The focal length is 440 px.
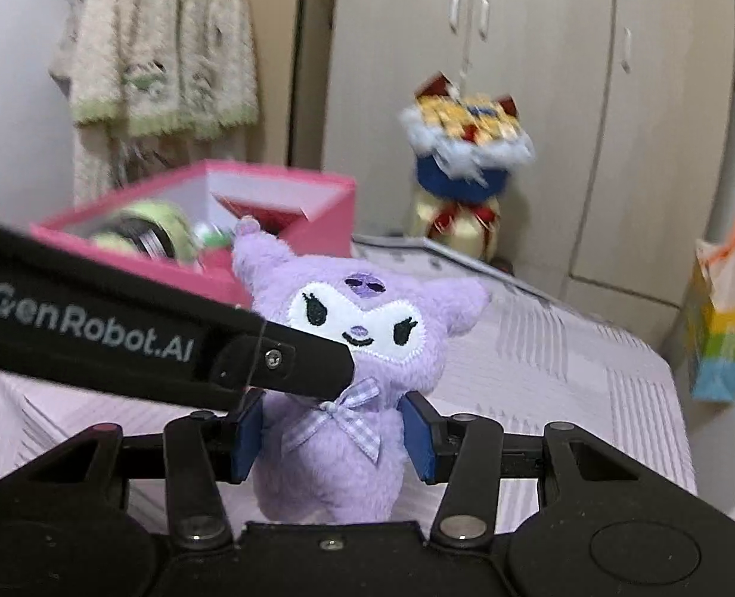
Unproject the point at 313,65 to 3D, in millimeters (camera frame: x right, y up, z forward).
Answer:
(-157, 726, 1244)

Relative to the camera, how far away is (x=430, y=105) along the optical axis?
32.81 inches

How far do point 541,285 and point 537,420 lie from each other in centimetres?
85.2

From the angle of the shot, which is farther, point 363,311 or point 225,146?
point 225,146

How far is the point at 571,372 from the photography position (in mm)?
403

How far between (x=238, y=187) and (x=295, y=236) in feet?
0.81

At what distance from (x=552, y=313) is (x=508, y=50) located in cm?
72.0

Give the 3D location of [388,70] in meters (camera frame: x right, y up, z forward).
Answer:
(0.062, 0.578, 1.021)

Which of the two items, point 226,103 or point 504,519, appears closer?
point 504,519

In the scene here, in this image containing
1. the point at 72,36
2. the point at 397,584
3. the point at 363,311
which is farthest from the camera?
the point at 72,36

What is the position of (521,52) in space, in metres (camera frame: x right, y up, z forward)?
(0.379, 0.585, 0.901)

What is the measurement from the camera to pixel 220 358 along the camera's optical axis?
0.07 m

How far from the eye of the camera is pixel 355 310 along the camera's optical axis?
0.483ft

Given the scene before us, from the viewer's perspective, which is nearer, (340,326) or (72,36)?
(340,326)

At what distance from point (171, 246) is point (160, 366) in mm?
355

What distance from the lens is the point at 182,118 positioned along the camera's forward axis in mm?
1041

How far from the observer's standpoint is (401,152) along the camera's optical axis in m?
1.10

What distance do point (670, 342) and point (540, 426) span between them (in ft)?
3.27

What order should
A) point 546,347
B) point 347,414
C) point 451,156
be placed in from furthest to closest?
point 451,156, point 546,347, point 347,414

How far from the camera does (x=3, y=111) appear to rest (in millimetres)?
1025

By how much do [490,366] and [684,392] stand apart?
2.724 feet

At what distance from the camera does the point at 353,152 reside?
1138mm

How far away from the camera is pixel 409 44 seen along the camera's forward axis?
3.212 ft
